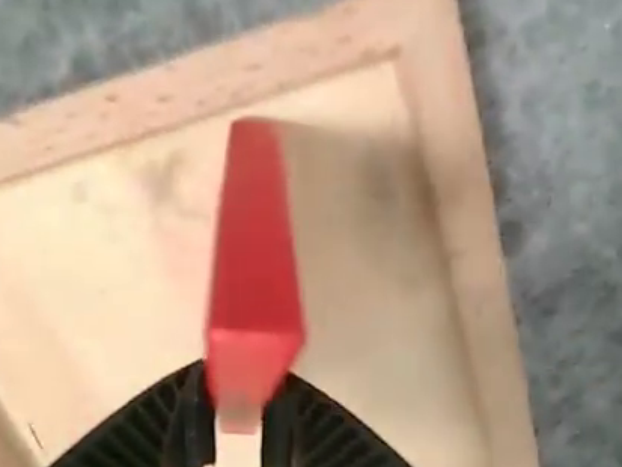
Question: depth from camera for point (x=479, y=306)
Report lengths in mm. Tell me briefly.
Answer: Point (x=479, y=306) sits about 133 millimetres away.

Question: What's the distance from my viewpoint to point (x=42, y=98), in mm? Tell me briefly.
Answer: About 122 millimetres from the camera.

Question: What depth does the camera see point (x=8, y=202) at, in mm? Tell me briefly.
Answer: That's 126 millimetres.

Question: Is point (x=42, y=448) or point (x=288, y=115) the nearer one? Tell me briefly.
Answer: The nearer one is point (x=288, y=115).

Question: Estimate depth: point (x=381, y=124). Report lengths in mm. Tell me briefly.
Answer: I'd estimate 124 millimetres.

